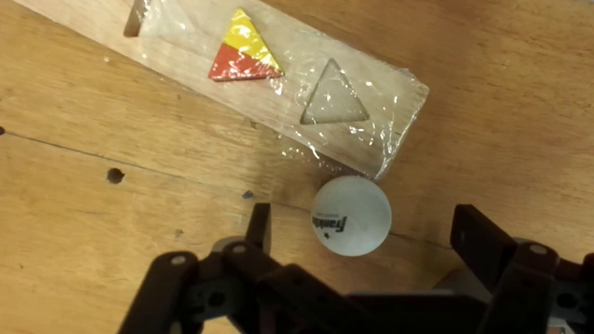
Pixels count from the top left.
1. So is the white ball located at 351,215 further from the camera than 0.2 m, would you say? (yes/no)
No
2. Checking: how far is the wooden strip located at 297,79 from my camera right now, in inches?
~6.6 in
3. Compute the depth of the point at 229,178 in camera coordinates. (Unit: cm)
~19.2 cm
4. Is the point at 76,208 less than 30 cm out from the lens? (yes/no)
Yes
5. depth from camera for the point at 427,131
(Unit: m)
~0.184 m
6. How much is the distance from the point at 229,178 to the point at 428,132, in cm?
~11.3 cm
